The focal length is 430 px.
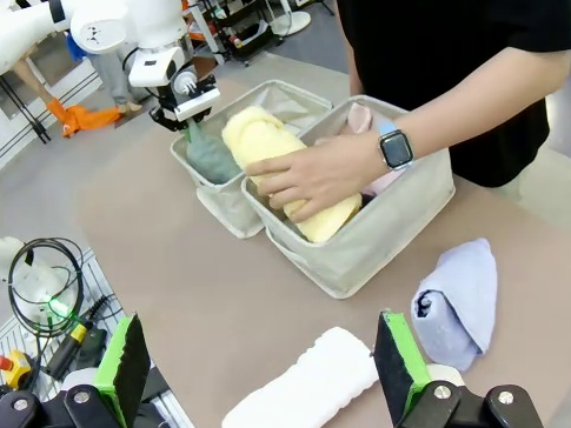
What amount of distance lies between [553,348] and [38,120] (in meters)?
4.58

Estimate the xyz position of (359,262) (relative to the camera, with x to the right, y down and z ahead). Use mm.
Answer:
(106, 70, 604)

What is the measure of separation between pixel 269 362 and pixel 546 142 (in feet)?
5.84

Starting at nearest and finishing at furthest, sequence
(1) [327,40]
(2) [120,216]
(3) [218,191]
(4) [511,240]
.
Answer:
(4) [511,240] < (3) [218,191] < (2) [120,216] < (1) [327,40]

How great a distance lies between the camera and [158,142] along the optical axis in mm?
1133

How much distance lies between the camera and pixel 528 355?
19.03 inches

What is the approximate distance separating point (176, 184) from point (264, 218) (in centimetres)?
41.2

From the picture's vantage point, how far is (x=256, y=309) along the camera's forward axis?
2.240ft

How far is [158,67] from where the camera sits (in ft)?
1.98

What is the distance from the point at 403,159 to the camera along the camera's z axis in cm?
51.3

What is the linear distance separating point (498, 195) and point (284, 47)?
2.86 m

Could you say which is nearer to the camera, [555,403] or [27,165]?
[555,403]

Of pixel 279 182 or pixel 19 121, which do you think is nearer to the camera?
pixel 279 182

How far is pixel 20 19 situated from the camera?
0.54m

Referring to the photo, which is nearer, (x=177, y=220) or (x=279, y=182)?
(x=279, y=182)

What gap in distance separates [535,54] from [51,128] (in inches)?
175.57

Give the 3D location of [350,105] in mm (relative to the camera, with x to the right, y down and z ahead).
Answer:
(117, -193, 742)

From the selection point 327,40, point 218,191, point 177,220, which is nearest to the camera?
point 218,191

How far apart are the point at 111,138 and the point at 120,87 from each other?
421 millimetres

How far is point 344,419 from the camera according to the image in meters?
0.52

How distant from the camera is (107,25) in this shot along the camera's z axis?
0.55 meters

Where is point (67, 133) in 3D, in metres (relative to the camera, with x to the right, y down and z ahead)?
(-1.988, -0.728, 3.519)

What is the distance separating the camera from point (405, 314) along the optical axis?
591 mm
